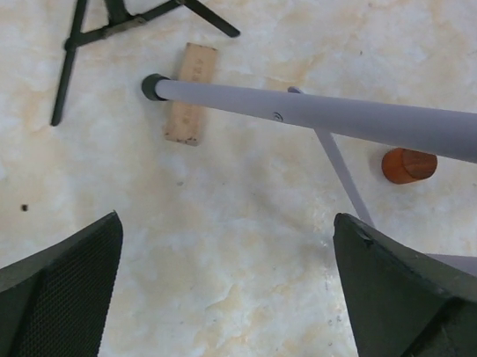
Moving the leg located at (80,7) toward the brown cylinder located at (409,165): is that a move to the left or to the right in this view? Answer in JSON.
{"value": "right"}
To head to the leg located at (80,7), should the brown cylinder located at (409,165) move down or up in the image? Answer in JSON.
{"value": "up"}
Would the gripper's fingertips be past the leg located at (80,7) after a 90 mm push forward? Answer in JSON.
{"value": false}
